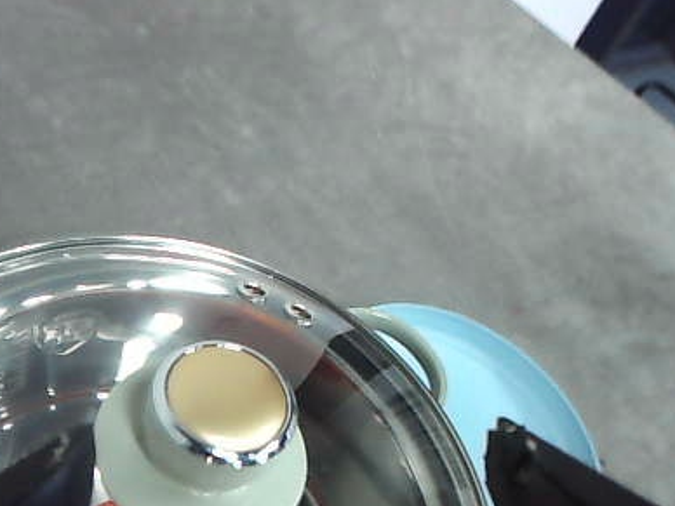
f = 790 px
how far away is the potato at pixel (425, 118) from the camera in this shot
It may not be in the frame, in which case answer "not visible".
not visible
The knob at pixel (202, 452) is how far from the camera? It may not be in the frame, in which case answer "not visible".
226 millimetres.
